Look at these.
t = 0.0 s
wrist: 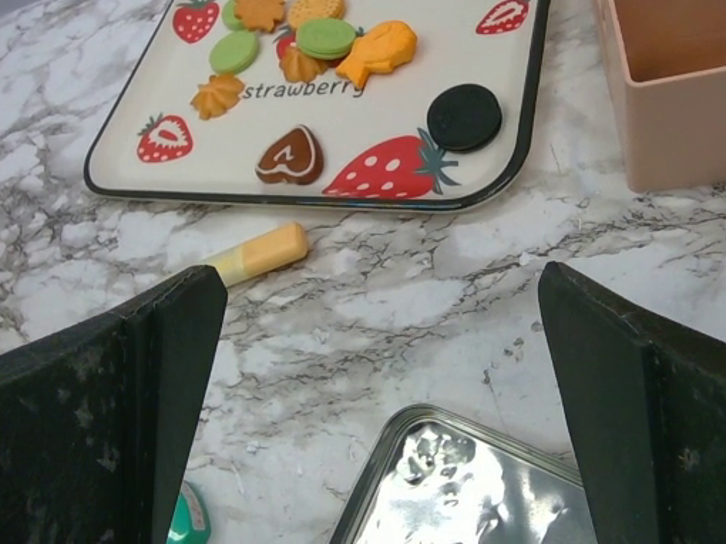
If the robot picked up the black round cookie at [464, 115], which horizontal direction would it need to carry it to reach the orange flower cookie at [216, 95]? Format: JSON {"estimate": "left"}
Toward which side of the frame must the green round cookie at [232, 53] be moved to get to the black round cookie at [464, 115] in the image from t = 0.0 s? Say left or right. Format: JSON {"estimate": "right"}
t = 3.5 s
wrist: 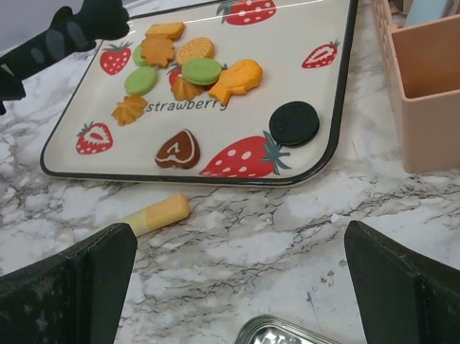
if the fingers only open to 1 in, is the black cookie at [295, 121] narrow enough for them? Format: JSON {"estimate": false}
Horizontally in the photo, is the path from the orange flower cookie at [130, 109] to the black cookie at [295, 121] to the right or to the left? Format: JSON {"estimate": "right"}
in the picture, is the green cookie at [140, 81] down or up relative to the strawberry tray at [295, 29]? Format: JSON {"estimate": "down"}
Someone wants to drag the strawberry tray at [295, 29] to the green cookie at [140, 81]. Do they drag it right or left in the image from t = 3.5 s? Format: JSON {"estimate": "left"}
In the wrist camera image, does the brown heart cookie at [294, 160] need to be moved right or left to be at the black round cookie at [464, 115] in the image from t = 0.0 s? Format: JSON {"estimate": "right"}
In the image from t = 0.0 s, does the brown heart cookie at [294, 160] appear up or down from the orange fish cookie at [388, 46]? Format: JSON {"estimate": "down"}
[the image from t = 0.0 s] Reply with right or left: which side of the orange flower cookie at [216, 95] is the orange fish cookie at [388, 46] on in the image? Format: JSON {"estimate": "right"}
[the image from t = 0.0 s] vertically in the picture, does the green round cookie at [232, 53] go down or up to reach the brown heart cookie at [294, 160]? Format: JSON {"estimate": "down"}
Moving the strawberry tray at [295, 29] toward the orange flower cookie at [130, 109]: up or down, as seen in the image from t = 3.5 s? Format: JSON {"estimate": "down"}
